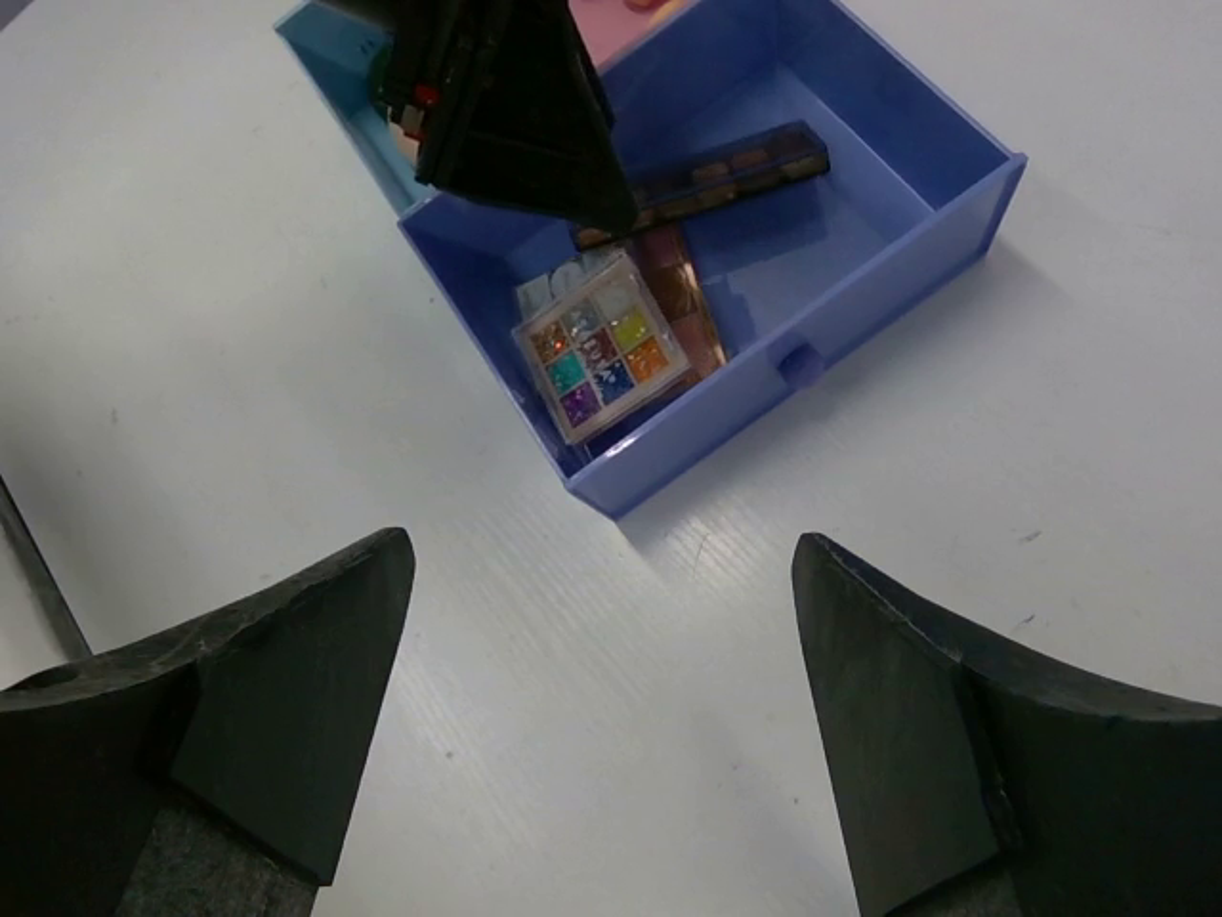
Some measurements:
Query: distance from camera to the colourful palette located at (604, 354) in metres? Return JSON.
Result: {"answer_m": 0.360}
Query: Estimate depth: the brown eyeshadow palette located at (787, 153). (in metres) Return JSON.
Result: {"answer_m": 0.371}
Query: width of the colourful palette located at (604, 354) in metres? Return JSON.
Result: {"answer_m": 0.069}
